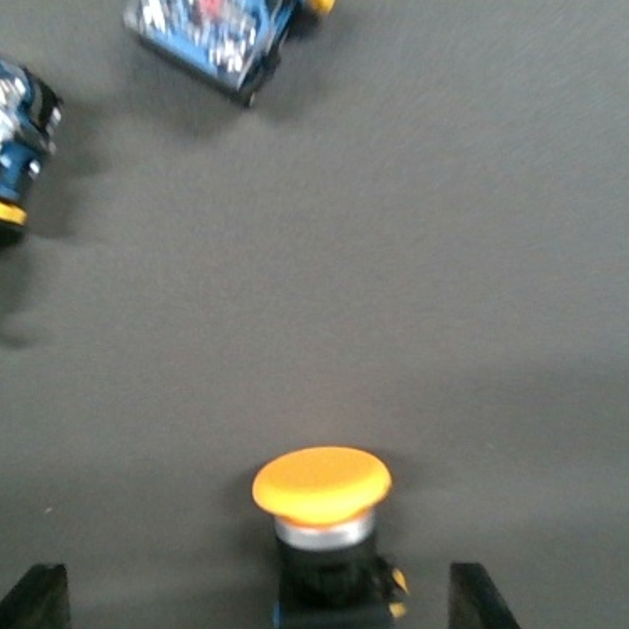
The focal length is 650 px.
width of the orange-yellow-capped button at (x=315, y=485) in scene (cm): 4
